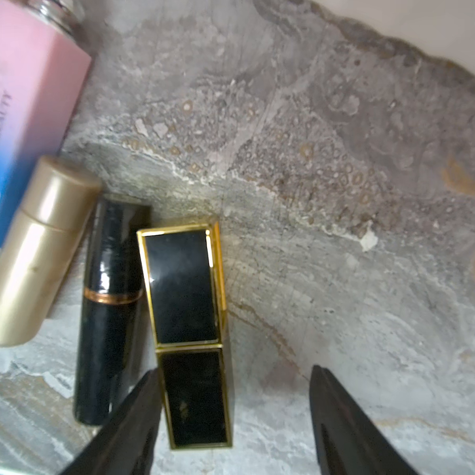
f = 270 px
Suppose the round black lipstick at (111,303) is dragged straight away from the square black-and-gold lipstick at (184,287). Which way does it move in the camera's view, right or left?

left

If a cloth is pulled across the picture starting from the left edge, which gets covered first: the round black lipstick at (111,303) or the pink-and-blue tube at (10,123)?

the pink-and-blue tube

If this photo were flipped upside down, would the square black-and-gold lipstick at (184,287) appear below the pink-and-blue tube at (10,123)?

no

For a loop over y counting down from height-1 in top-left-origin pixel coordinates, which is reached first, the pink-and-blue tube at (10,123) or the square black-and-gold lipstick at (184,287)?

the square black-and-gold lipstick

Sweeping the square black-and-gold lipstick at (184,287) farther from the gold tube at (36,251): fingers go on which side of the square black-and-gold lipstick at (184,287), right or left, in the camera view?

left

